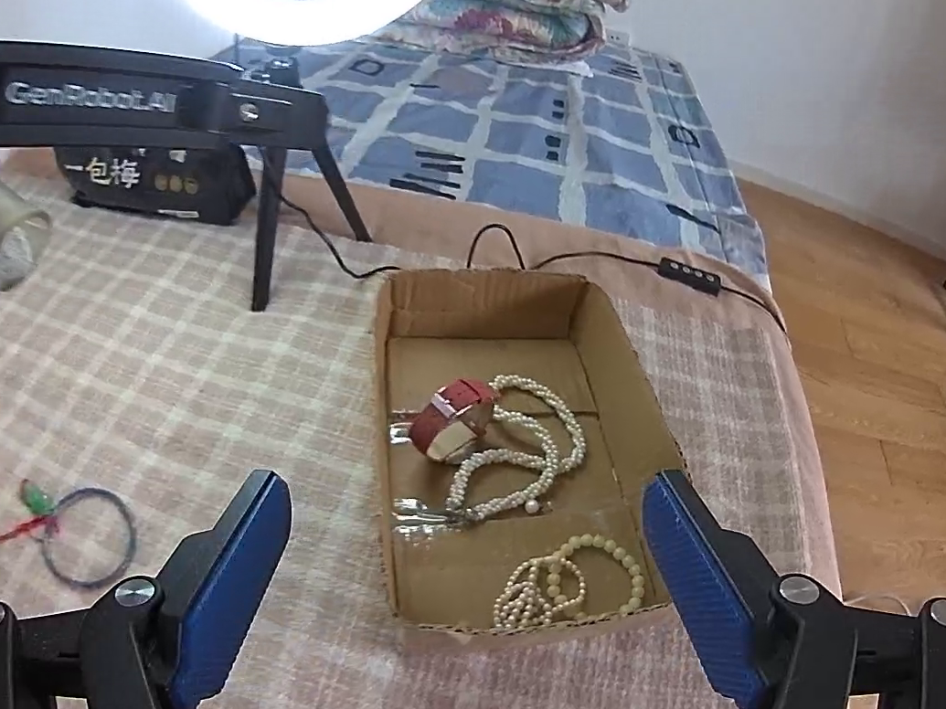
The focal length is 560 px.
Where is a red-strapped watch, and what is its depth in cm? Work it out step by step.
Position in the image: (455, 419)
Endpoints: (425, 454), (485, 382)
Span in the image = sqrt((485 - 425)^2 + (454 - 382)^2) = 94 px
Physical span ≈ 6.0 cm
Distance from the camera = focal length * physical span / span in the image = 560 * 6.0 / 94 = 35.7 cm
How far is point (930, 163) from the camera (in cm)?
130.8
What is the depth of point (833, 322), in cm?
110.8
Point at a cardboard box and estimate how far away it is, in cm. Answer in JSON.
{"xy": [444, 324], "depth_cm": 43.9}
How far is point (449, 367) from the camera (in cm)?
42.3
